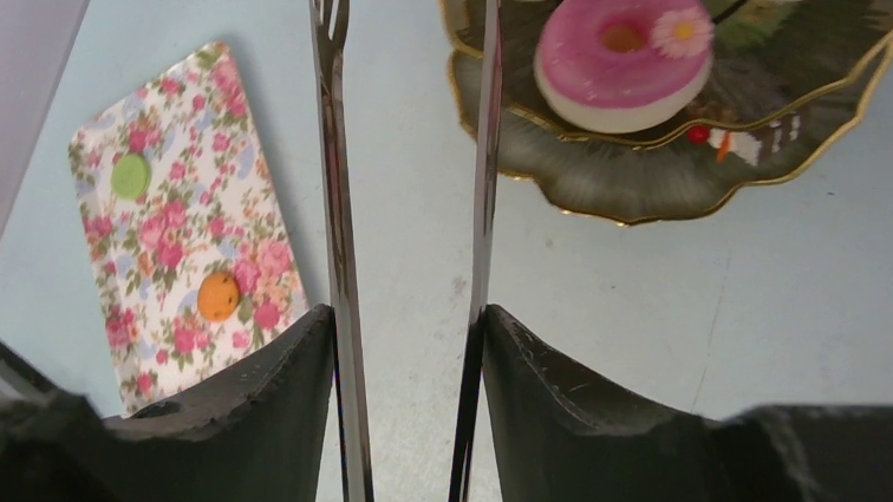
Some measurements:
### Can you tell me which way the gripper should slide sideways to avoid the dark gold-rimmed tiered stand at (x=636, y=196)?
left

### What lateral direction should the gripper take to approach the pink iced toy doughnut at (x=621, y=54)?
right

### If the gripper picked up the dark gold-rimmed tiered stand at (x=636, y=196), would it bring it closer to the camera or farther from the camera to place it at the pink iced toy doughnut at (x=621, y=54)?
closer

